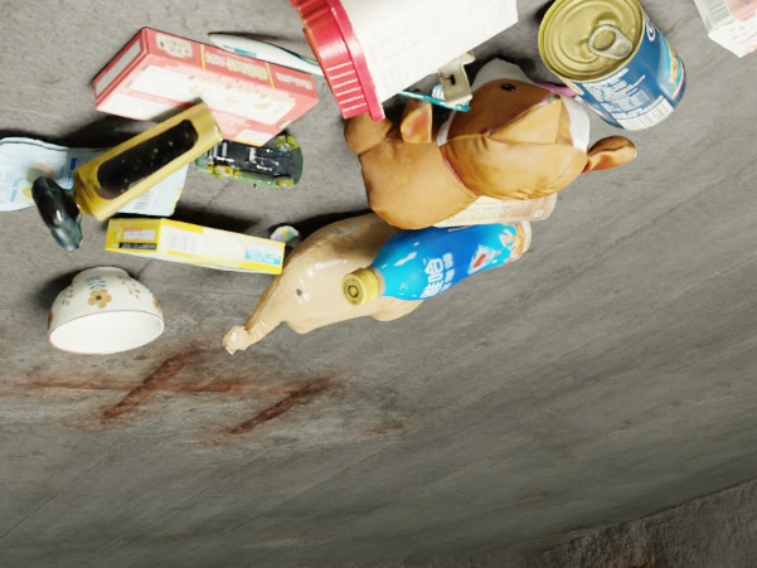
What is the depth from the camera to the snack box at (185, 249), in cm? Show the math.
Edge pixels: (106, 229), (284, 259)
Actual span across the view ~ 16.3 cm
Span in the image = sqrt((284 - 106)**2 + (259 - 229)**2) = 181 px
Focal length ~ 1160 px
Distance = focal length * actual span / span in the image = 1160 * 16.3 / 181 = 104.5 cm
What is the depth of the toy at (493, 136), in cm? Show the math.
Edge pixels: (368, 203), (586, 112)
Actual span across the view ~ 18.2 cm
Span in the image = sqrt((586 - 368)**2 + (203 - 112)**2) = 236 px
Distance = focal length * actual span / span in the image = 1160 * 18.2 / 236 = 89.5 cm
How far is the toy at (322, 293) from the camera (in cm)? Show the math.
Edge pixels: (222, 342), (422, 301)
Actual span across the view ~ 19.4 cm
Span in the image = sqrt((422 - 222)**2 + (342 - 301)**2) = 204 px
Distance = focal length * actual span / span in the image = 1160 * 19.4 / 204 = 110.3 cm
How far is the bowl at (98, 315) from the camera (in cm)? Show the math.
Edge pixels: (47, 323), (164, 323)
Actual span across the view ~ 11.5 cm
Span in the image = 164 - 47 = 117 px
Distance = focal length * actual span / span in the image = 1160 * 11.5 / 117 = 114.0 cm
